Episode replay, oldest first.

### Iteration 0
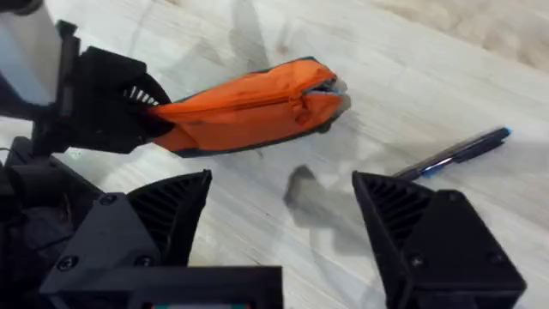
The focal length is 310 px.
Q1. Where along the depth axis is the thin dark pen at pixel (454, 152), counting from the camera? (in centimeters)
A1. about 32.4 centimetres


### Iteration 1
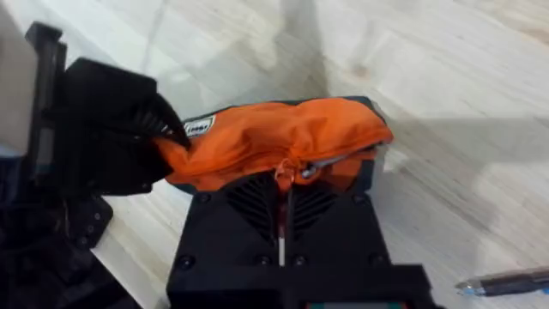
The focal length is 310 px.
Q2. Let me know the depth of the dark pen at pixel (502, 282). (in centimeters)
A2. about 24.3 centimetres

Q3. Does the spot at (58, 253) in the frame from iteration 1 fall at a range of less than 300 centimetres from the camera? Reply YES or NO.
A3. YES

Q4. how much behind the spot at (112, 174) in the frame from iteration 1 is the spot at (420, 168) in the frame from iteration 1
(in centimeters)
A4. about 6.4 centimetres

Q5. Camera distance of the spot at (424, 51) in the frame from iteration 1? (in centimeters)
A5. about 25.4 centimetres

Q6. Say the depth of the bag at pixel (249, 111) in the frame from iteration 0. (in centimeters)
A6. about 30.7 centimetres

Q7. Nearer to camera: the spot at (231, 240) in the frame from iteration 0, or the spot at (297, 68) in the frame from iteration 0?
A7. the spot at (297, 68) in the frame from iteration 0

